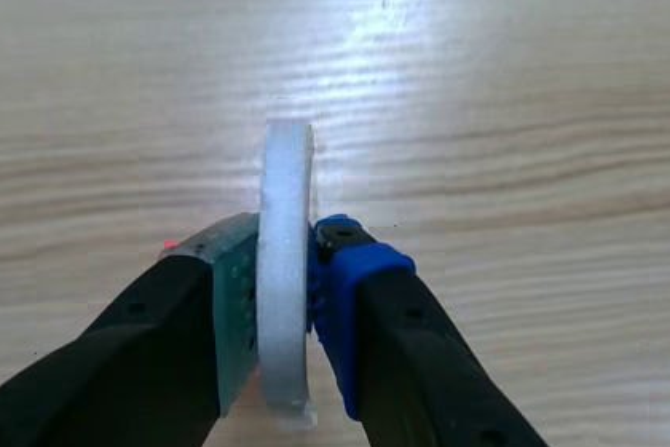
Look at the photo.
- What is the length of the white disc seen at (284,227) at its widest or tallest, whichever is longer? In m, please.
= 0.051
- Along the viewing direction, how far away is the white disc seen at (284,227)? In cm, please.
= 10.7
